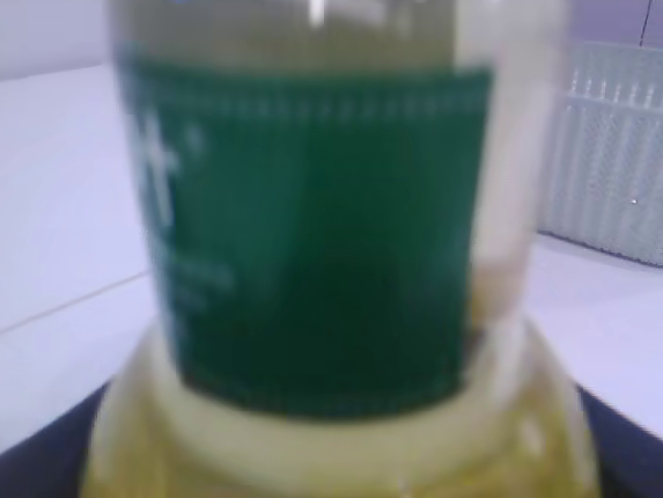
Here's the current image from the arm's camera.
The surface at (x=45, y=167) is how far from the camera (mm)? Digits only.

480

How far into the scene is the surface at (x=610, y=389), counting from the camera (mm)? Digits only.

253

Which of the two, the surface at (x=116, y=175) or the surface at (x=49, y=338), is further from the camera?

surface at (x=116, y=175)

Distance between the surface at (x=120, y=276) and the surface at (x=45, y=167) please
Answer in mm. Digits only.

208

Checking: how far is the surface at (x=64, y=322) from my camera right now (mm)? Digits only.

296

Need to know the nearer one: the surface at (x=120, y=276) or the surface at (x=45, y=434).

surface at (x=45, y=434)

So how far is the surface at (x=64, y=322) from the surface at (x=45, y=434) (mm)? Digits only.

234

